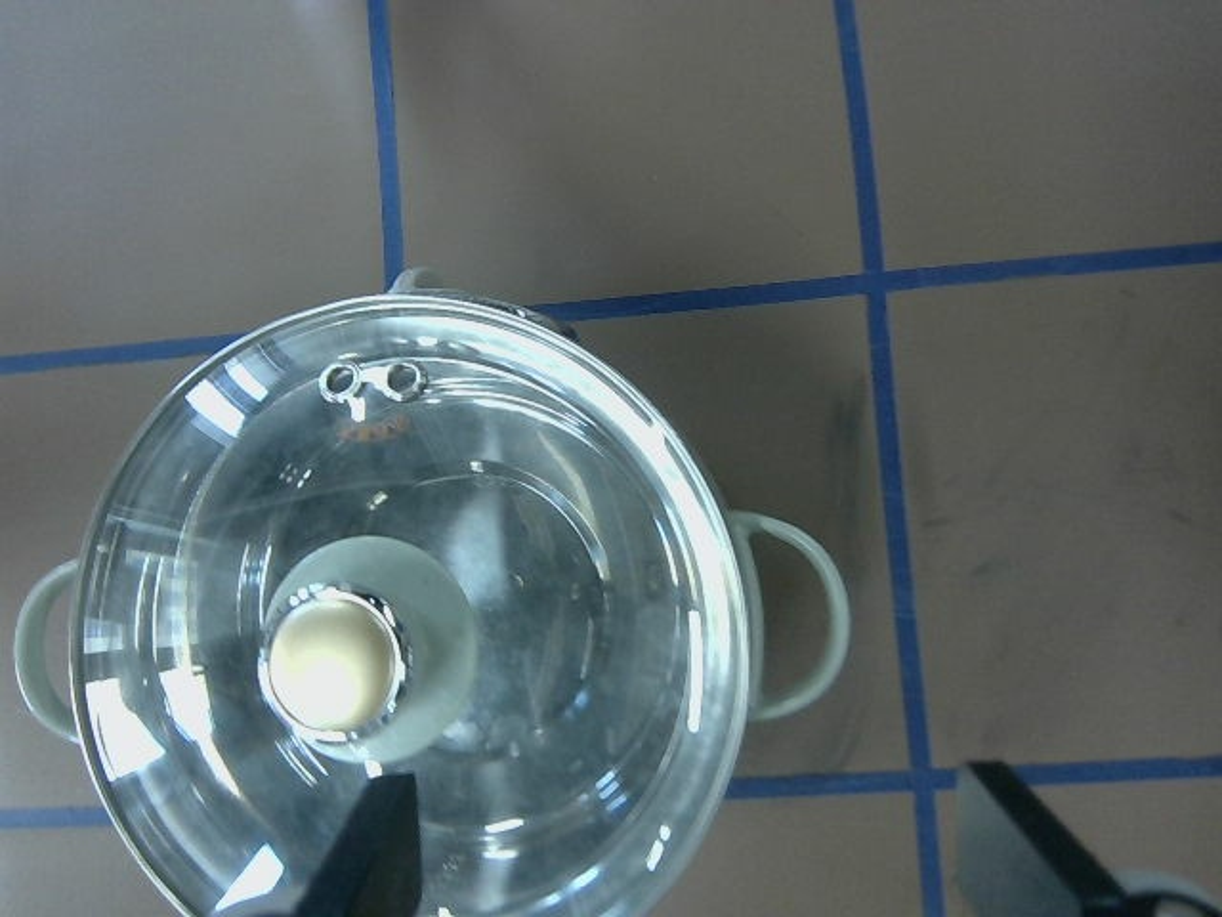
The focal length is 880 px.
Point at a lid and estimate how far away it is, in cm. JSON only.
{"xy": [325, 495], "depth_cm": 37.9}
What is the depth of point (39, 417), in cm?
47.0
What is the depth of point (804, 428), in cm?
43.2
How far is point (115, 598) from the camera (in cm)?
32.4
